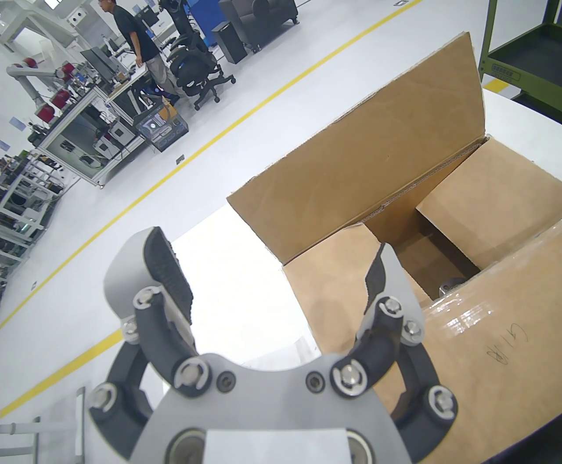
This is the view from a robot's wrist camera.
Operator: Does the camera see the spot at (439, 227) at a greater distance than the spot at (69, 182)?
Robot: No.
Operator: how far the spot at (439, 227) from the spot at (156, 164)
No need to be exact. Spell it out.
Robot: Two hundred ninety centimetres.
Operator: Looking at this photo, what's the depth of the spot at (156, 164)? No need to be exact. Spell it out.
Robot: Two hundred fifty centimetres.
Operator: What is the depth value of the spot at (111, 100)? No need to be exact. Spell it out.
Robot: Two hundred twenty-three centimetres.
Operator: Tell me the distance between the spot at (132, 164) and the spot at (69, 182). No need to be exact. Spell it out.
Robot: Two hundred twenty-six centimetres.
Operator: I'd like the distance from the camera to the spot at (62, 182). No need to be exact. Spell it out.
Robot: Three hundred seventy-seven centimetres.
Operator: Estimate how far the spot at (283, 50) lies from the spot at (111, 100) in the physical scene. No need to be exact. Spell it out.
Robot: Two hundred eight centimetres.
